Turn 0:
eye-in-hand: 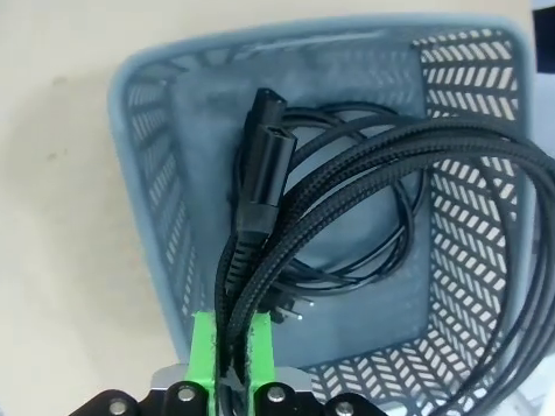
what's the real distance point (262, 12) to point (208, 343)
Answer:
24.7 cm.
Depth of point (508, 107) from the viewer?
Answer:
22.5 cm.
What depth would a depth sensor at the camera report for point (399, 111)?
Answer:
32.2 cm.
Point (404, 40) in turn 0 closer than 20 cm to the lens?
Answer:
No.
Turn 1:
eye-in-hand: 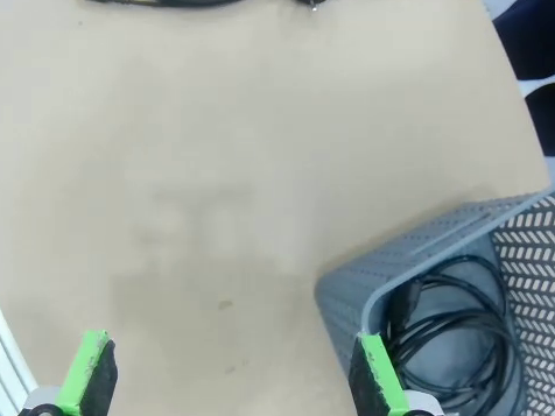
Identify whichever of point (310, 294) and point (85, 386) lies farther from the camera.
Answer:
Point (310, 294).
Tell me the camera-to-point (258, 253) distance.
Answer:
36.2 cm.
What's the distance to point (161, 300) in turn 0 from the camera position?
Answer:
20.9 cm.
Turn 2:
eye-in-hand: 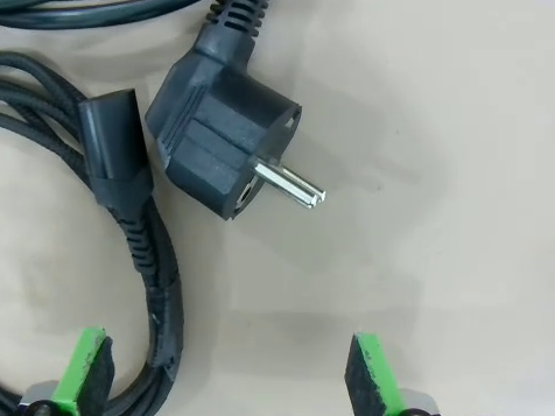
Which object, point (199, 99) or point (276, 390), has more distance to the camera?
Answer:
Point (276, 390).
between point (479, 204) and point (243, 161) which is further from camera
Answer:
Point (479, 204).
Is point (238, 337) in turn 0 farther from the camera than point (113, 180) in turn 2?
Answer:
Yes.
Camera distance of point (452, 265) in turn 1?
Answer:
39.8 cm.
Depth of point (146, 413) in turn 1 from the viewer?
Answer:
33.4 cm.
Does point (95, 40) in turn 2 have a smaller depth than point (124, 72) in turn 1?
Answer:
Yes.
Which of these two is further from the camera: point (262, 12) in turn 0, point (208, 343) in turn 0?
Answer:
Point (262, 12) in turn 0.
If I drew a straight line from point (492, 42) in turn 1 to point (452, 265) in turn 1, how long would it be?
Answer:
26.7 cm.
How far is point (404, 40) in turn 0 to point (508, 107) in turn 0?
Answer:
9.4 cm.
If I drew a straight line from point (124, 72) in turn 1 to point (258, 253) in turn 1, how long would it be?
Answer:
19.7 cm.
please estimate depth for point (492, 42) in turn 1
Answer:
43.1 cm.
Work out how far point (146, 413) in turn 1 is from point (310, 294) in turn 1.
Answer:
18.4 cm.
